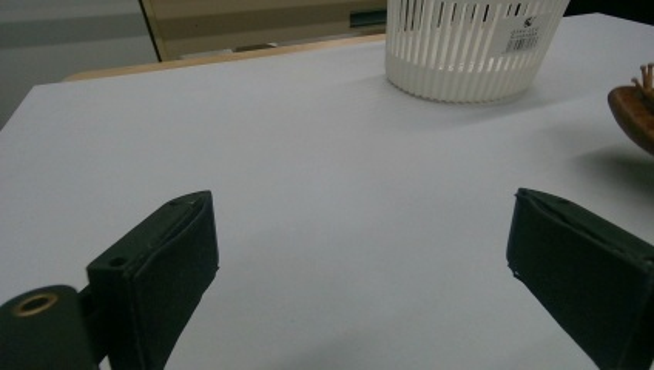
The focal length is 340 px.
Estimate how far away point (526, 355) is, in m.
0.13
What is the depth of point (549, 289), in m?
0.08
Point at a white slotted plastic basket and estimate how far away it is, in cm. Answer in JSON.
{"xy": [466, 45], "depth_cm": 26.4}
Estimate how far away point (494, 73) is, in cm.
28.1
